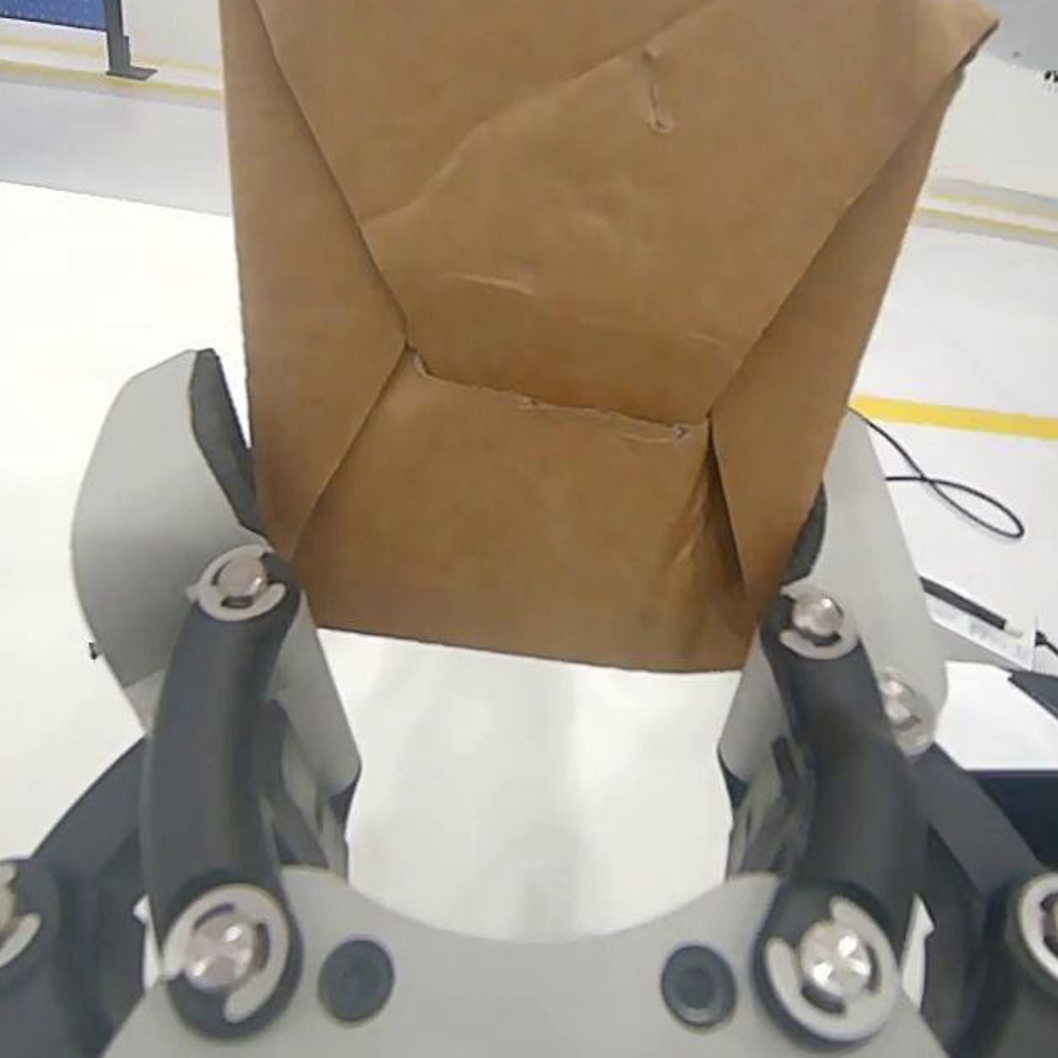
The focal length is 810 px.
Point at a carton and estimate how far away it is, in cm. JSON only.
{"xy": [561, 226], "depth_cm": 8.6}
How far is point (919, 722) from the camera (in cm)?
8.3
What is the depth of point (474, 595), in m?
0.108
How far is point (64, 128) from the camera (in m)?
2.341
